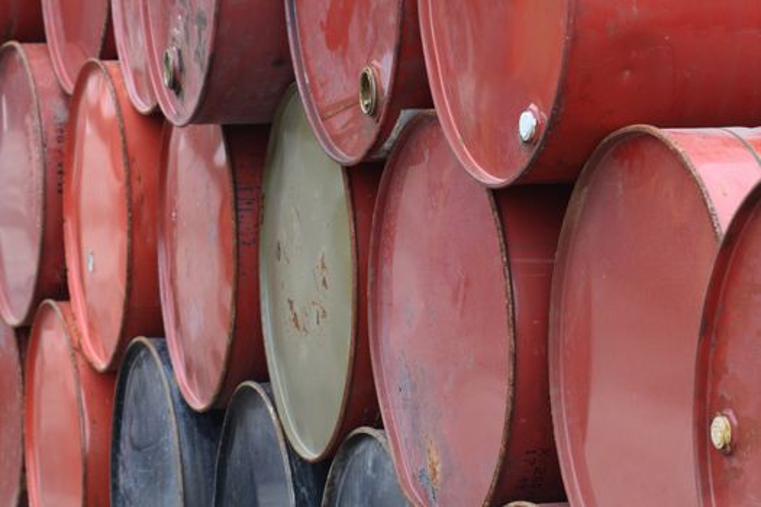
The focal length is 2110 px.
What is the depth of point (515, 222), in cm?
266.7
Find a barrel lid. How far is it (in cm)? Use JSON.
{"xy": [306, 283], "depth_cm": 326.9}
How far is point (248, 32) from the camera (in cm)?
323.0
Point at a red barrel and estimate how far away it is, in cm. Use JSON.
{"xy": [110, 215], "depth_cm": 403.1}
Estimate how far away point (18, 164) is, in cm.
453.9
